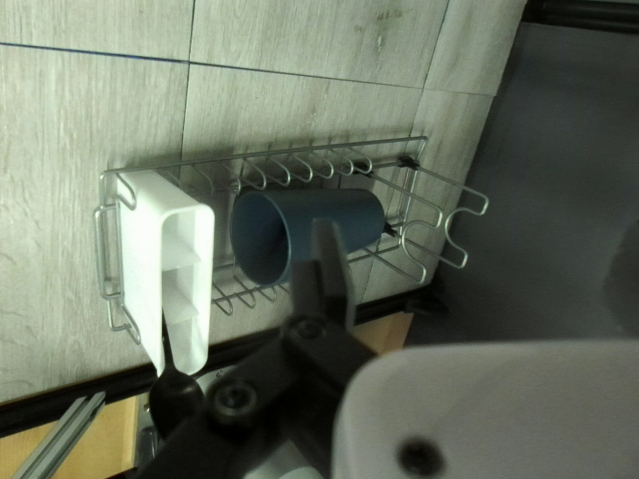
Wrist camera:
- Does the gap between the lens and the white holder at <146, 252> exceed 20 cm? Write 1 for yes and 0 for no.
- 1
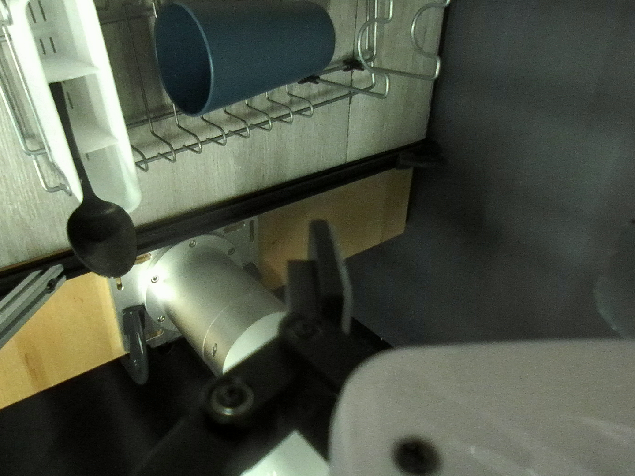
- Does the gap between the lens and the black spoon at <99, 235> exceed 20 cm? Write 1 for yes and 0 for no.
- 1
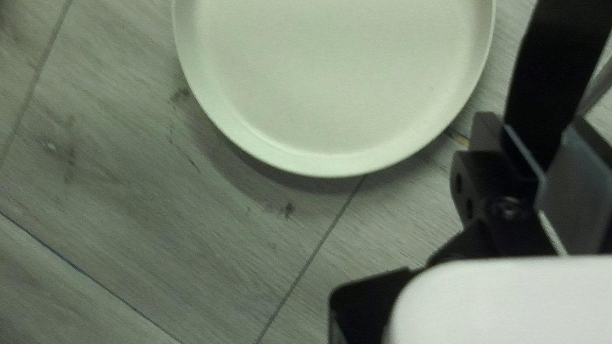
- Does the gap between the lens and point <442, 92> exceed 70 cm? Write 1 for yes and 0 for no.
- 0
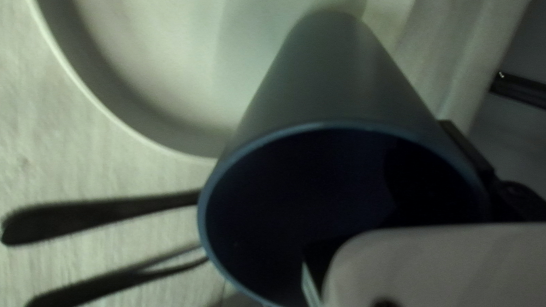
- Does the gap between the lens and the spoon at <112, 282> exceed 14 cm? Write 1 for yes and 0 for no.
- 1
